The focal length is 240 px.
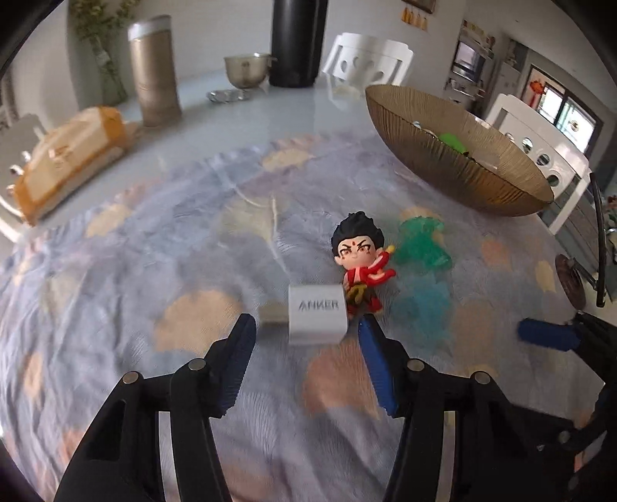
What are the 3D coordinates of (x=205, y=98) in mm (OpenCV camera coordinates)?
(-207, -330, 376)

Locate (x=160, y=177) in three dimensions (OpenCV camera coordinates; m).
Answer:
(-0.149, -0.082, 0.200)

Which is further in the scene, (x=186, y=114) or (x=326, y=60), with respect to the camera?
(x=326, y=60)

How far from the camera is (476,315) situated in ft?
0.459

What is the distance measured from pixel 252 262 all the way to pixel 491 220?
0.850 ft

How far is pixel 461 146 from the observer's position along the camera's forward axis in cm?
26.7

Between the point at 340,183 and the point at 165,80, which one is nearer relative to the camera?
the point at 340,183

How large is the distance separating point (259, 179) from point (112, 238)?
144 mm

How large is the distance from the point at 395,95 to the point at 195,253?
330mm

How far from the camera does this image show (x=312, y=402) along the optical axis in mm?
105

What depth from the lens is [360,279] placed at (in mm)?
132

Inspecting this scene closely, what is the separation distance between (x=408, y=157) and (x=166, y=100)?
35.1 centimetres

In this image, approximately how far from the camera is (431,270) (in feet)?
0.525

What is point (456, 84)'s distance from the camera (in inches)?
97.35

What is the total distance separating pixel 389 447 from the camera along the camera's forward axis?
90 millimetres

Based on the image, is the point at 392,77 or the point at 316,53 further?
the point at 392,77

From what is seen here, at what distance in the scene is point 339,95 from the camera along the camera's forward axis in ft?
1.373

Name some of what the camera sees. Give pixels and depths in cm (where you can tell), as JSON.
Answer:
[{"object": "metal cup", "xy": [247, 70], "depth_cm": 36.6}, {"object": "tissue pack", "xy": [66, 162]}, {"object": "black flask", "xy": [297, 39]}, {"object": "white Anker charger", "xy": [316, 319], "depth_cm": 10.7}, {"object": "red-robed figurine", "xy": [361, 263], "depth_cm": 13.3}, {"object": "gold thermos", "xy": [154, 73]}]
